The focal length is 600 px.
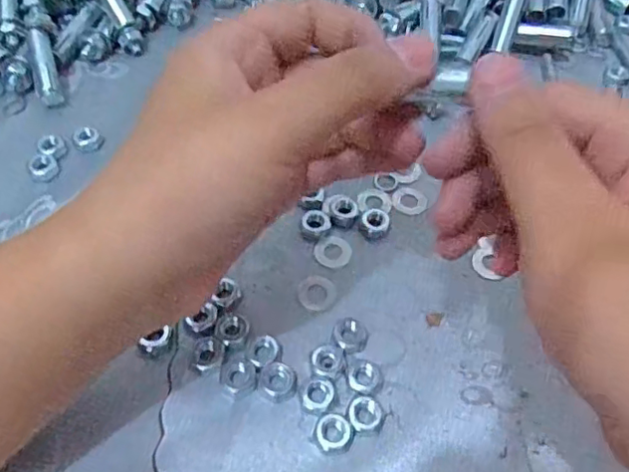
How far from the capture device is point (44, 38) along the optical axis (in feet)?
1.049

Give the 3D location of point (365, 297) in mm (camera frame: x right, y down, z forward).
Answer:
(22, 26, 253)

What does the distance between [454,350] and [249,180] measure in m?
0.124

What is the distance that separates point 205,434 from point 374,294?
0.088m

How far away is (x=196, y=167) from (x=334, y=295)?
11.0cm

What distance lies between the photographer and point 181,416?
0.220 m

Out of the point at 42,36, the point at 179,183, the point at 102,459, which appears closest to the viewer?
the point at 179,183

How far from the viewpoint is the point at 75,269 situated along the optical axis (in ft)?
0.539

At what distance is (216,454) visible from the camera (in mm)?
213

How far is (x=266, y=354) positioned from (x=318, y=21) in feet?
0.409

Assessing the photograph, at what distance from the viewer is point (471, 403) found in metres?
0.228

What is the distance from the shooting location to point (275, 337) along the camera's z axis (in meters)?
0.240

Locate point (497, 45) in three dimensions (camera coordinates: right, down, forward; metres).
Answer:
(0.103, -0.107, 0.338)

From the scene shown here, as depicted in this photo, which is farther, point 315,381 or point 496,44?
point 496,44

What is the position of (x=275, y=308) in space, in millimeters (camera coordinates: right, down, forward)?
(-16, 30, 248)

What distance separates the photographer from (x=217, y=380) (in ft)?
0.745

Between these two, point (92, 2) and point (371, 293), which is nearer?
point (371, 293)

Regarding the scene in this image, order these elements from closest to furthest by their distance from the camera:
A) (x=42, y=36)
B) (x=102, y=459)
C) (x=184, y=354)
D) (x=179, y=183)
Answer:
(x=179, y=183)
(x=102, y=459)
(x=184, y=354)
(x=42, y=36)

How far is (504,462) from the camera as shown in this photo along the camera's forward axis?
0.709ft

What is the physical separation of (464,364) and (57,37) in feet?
0.892

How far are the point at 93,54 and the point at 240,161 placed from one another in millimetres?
217

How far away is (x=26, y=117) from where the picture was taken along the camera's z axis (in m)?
0.319

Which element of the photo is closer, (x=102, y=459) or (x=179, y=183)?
(x=179, y=183)
